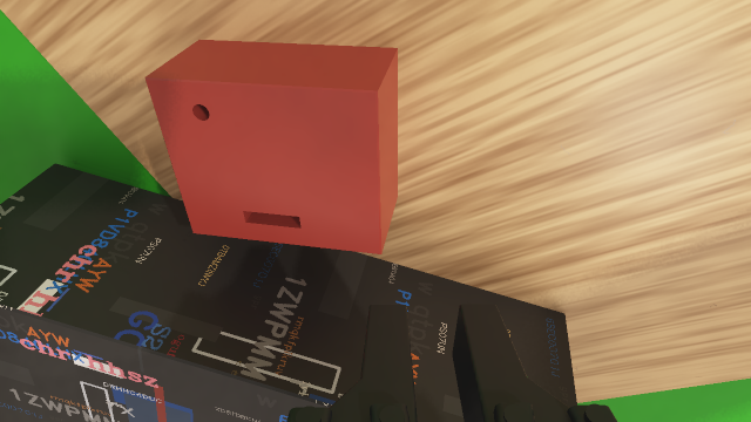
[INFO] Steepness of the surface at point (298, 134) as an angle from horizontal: 0 deg
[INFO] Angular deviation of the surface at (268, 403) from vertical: 90 deg
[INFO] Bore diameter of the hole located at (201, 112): 0.5 centimetres
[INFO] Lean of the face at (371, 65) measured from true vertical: 0 deg
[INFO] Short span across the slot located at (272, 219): 0.5 centimetres
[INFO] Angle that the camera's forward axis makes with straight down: 38 deg
